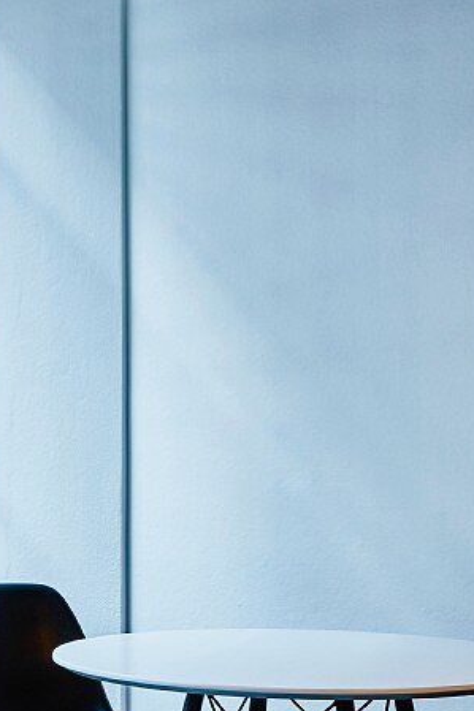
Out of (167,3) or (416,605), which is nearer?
(416,605)

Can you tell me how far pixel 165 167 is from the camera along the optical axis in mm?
3916

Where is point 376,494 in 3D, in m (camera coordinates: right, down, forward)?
(0.41, 0.42, 3.45)

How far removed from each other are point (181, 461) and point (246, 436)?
9.9 inches

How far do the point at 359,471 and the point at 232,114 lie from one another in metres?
1.22

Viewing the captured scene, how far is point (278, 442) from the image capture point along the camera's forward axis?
361cm

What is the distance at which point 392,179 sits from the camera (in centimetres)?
354

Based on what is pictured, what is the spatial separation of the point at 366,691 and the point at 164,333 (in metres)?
1.86

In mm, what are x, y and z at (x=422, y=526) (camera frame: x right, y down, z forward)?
(532, 498, 3375)

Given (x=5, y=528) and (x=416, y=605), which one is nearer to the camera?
(x=416, y=605)

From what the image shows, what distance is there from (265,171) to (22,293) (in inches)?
37.4

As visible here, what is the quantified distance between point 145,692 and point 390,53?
2149 mm

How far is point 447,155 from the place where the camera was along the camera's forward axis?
3465mm

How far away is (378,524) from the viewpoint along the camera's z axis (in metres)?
3.44

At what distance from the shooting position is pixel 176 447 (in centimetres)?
379

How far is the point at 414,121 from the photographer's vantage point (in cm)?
353

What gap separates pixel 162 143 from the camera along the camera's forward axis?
3.93m

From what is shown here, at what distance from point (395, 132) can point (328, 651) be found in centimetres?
158

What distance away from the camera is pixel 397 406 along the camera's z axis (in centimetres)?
345

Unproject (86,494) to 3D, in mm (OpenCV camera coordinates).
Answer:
(-511, 474, 3871)
